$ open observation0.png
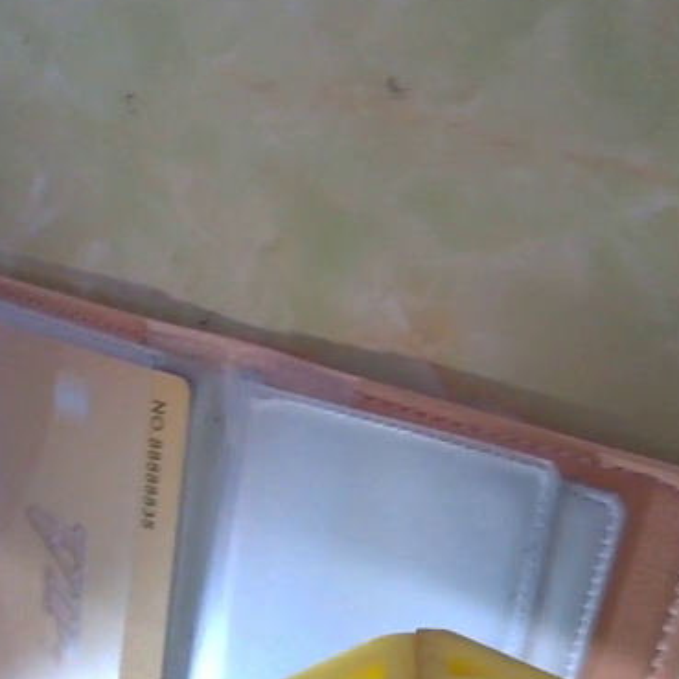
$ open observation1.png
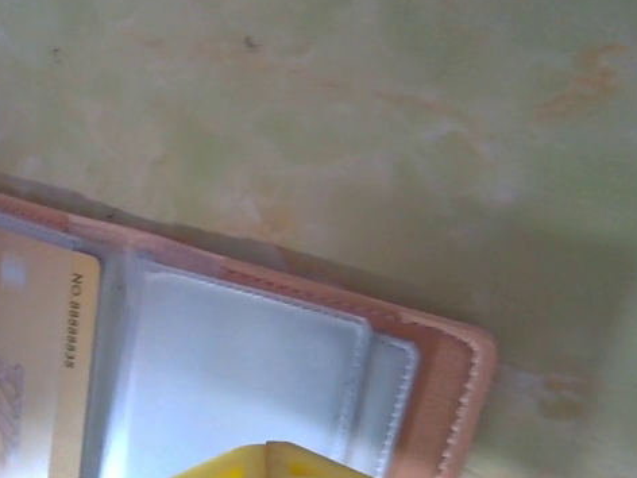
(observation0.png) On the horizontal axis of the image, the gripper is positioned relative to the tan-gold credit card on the right.
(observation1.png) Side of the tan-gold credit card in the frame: left.
